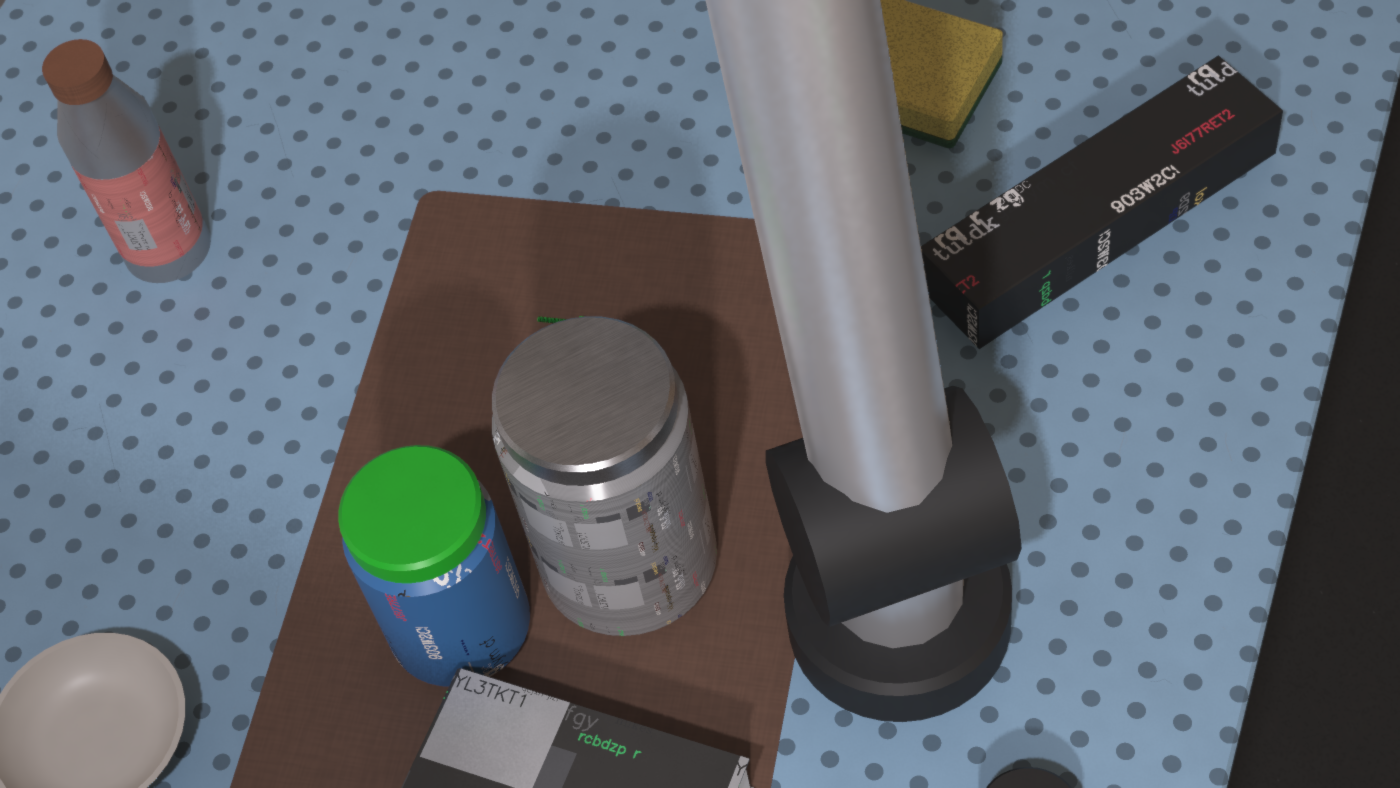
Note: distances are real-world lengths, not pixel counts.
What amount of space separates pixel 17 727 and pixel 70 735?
0.024 meters

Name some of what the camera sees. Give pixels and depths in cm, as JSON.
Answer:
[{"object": "box", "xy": [1099, 200], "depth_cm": 108.6}, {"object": "jar", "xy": [605, 474], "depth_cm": 90.6}]

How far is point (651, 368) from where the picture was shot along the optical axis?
36.34 inches

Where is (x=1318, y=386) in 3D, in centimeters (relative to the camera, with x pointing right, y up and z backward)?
(29.4, 0.4, -105.8)

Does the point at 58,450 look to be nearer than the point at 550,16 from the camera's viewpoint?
Yes

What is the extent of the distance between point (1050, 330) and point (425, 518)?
0.337 m

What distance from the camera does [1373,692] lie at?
1712 mm

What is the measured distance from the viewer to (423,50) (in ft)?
4.053

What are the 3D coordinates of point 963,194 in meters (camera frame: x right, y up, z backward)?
(0.135, 0.102, -1.142)

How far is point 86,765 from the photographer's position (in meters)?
1.013

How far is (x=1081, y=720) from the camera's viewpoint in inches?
38.51

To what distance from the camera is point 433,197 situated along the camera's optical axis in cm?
117.7

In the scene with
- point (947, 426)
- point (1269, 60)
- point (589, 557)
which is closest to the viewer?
point (947, 426)

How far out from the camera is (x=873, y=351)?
2.726 ft

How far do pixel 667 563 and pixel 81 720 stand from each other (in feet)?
0.937

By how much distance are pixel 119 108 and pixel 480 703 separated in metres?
0.343

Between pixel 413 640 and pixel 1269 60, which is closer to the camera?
pixel 413 640

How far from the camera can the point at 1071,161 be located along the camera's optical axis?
3.612 ft
